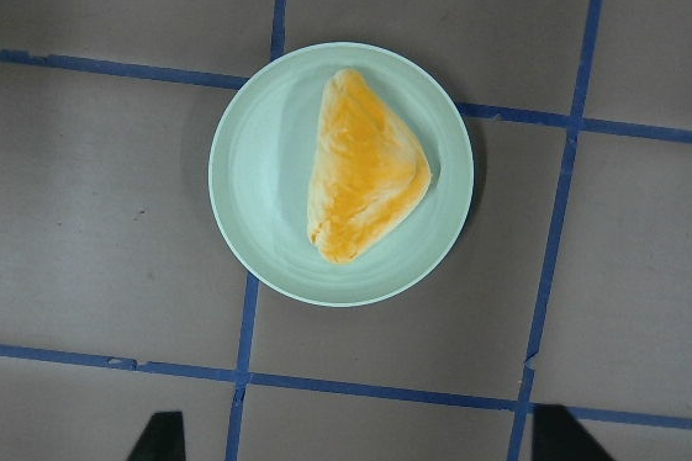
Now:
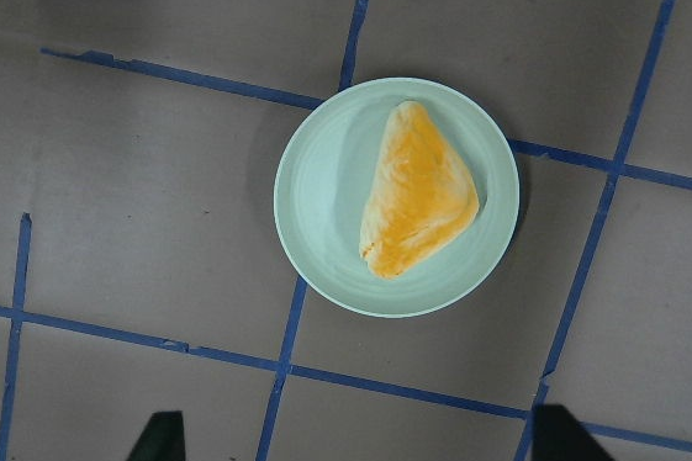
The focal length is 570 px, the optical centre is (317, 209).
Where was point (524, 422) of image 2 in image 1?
[513, 414]
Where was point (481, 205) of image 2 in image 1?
[434, 174]
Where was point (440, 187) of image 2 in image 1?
[385, 155]
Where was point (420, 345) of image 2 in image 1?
[388, 338]
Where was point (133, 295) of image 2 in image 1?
[71, 310]
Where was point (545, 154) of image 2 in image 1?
[497, 115]
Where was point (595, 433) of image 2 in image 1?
[592, 424]
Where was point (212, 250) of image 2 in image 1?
[152, 253]
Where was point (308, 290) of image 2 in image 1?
[260, 287]
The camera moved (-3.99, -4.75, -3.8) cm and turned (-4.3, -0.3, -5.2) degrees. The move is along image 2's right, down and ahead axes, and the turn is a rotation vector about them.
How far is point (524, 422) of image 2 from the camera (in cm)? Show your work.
In image 1: (513, 414)
Lens distortion: small
With the camera's turn undone = (513, 414) rotated by (4.3, 0.3, 5.2) degrees = (494, 384)
Parallax in y = 384 − 422 = -38 px
Pixels from centre = 384 − 209 = 175 px
Depth = (focal length × move down − pixels from centre × move ahead) / parallax = (570 × (-4.75) − 175 × (-3.8)) / (-38) = (-2707.5 − (-665)) / (-38) = -2042.5 / (-38) = 53.8 cm
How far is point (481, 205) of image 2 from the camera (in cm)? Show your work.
In image 1: (434, 174)
Lens distortion: small
With the camera's turn undone = (434, 174) rotated by (4.3, 0.3, 5.2) degrees = (443, 142)
Parallax in y = 142 − 205 = -63 px
Pixels from centre = 142 − 209 = -67 px
Depth = (focal length × move down − pixels from centre × move ahead) / parallax = (570 × (-4.75) − (-67) × (-3.8)) / (-63) = (-2707.5 − 254.6) / (-63) = -2962.1 / (-63) = 47.0 cm
